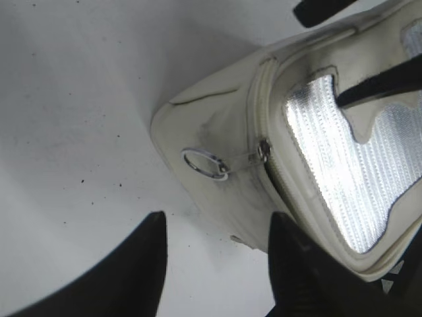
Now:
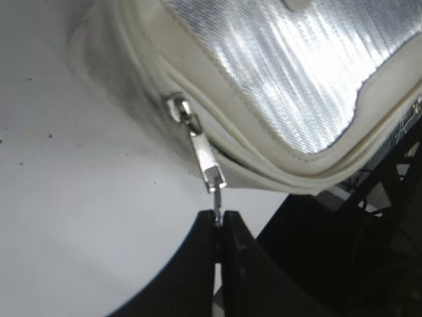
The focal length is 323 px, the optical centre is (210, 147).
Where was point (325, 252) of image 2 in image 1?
out of view
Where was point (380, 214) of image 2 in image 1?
out of view
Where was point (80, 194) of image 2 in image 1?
hidden
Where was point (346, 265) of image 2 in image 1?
out of view
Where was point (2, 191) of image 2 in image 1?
[68, 224]
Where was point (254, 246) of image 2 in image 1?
on the gripper
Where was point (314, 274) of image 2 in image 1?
out of view
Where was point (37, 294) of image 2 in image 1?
out of view
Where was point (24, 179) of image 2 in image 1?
[89, 217]
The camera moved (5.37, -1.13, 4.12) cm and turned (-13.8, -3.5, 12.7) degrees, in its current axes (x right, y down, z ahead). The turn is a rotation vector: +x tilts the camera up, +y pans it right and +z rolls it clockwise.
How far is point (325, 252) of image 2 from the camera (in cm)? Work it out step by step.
Match in image 1: out of view, so can't triangulate
Depth ≈ 48.8 cm
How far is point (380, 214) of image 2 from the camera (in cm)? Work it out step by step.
Match in image 1: out of view, so can't triangulate
Depth ≈ 52.3 cm
